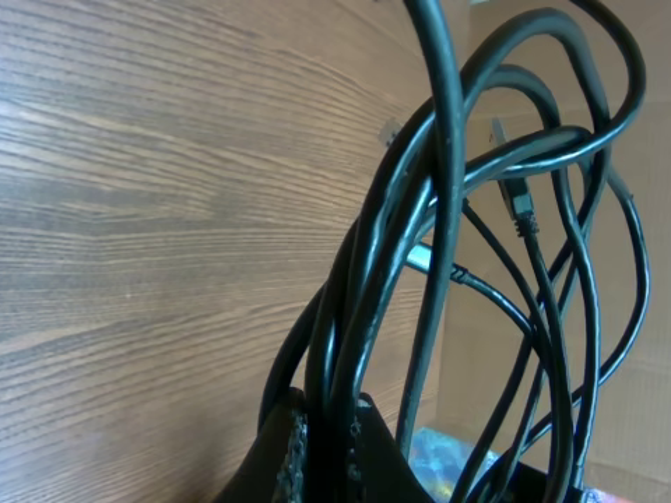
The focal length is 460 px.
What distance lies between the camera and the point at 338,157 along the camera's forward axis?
582 millimetres

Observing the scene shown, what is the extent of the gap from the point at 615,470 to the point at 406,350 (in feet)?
1.20

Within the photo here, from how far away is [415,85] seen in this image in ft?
2.34

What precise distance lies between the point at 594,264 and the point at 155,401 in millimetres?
656

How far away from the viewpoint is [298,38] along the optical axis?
0.51m

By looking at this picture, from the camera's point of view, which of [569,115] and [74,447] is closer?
[74,447]

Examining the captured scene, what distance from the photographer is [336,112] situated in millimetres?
571

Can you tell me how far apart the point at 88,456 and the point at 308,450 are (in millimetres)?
370

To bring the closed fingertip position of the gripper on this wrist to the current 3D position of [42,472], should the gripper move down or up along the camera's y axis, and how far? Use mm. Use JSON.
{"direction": "down", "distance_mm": 136}

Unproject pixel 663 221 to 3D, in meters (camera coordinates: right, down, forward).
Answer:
(0.477, -0.044, 0.656)

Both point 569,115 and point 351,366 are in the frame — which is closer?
point 351,366

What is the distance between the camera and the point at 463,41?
2.713 feet

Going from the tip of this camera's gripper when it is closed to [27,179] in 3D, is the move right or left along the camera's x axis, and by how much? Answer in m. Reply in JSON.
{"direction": "left", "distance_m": 0.217}

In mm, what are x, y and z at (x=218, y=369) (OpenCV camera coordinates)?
(-120, 121, 464)

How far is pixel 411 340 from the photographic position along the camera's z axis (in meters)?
0.78

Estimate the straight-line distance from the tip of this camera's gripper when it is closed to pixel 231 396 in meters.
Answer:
0.42

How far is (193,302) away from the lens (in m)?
0.43

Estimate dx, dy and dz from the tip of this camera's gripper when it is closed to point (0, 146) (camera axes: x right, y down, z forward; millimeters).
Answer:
(-226, -105, 209)

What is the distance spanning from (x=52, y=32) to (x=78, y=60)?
0.076ft

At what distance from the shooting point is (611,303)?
0.70m

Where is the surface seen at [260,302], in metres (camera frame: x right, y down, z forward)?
(-0.082, 0.056, 0.501)

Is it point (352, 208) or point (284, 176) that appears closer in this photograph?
point (284, 176)

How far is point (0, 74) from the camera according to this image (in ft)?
0.99

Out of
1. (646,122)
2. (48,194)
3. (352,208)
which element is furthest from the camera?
(646,122)

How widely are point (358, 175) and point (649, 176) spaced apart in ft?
1.43

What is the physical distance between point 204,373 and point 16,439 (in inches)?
6.40

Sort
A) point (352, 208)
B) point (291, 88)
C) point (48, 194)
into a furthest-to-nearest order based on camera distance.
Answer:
point (352, 208) → point (291, 88) → point (48, 194)
